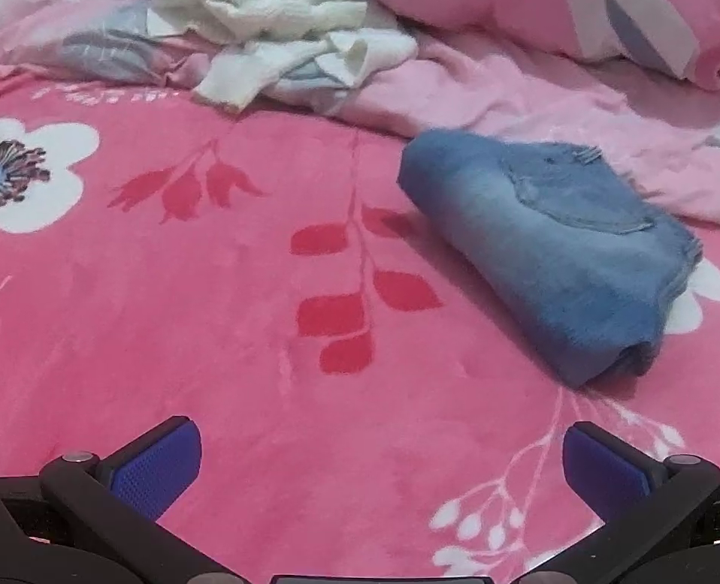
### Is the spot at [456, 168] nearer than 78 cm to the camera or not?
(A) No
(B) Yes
(B) Yes

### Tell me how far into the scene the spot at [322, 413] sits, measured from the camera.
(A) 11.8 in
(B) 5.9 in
(A) 11.8 in

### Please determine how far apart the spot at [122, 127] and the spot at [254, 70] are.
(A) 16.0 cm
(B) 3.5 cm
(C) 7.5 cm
(A) 16.0 cm

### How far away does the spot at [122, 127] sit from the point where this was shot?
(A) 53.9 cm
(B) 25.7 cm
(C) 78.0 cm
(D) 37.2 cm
(A) 53.9 cm

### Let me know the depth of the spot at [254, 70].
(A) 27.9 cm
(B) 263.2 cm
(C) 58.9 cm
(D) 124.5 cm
(C) 58.9 cm

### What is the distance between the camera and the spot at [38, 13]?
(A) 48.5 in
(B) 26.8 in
(B) 26.8 in

